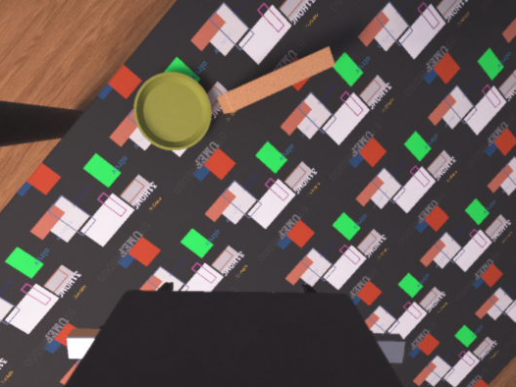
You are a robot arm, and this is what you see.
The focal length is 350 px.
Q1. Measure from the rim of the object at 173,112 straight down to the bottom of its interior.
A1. 0.5in

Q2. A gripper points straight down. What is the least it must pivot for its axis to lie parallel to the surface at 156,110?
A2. 90°

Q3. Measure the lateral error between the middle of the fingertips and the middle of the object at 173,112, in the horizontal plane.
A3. 3.9in

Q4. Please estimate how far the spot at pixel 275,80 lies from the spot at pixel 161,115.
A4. 6.3in

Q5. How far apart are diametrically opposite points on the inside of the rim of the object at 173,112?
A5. 3.6in

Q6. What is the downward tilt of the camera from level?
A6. 73°

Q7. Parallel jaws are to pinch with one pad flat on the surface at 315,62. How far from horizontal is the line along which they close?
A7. 90°

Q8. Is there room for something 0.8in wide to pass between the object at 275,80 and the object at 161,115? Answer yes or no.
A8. no

